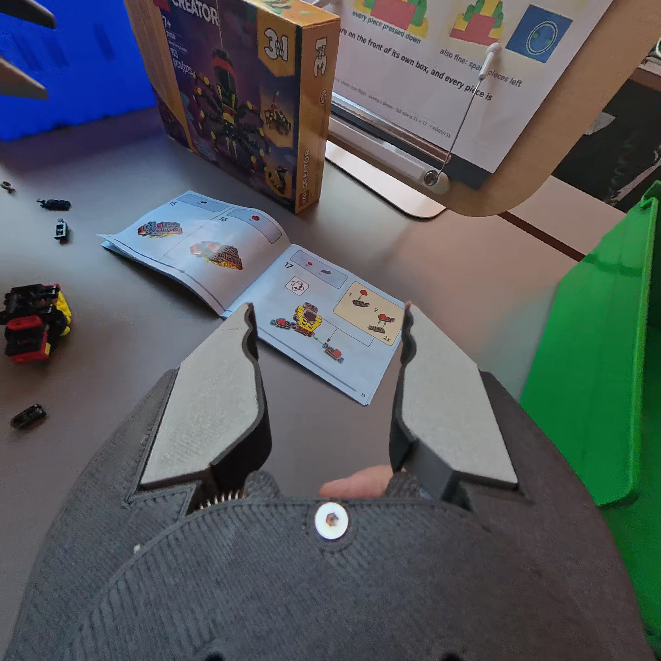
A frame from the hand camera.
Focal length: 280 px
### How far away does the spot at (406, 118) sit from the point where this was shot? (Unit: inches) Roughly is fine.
10 inches, roughly.

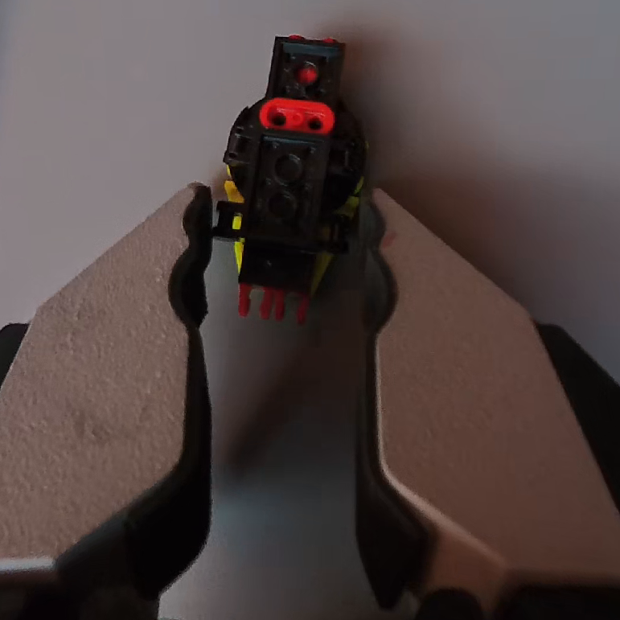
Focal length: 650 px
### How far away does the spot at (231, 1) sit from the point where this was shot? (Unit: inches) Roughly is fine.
6 inches, roughly.

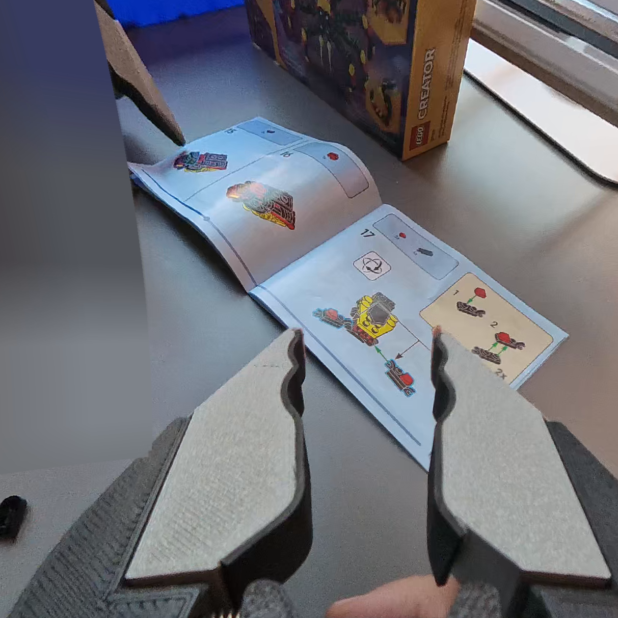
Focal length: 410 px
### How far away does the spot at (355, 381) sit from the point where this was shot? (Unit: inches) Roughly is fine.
7 inches, roughly.

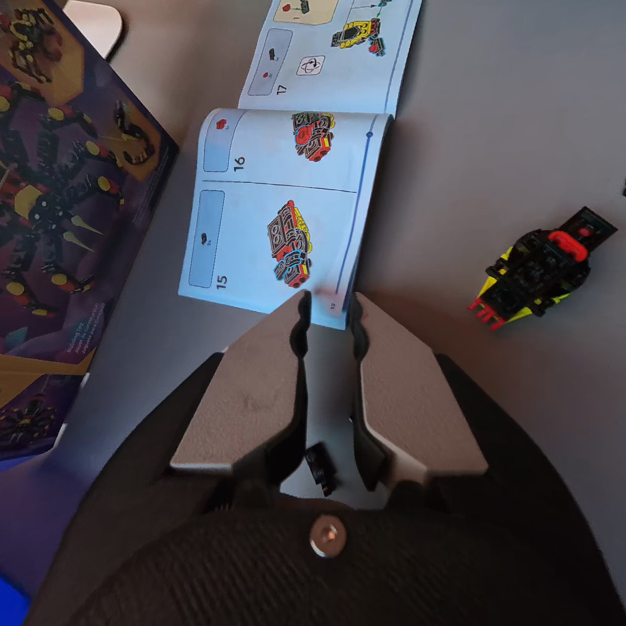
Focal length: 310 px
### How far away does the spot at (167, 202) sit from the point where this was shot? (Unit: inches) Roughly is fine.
8 inches, roughly.

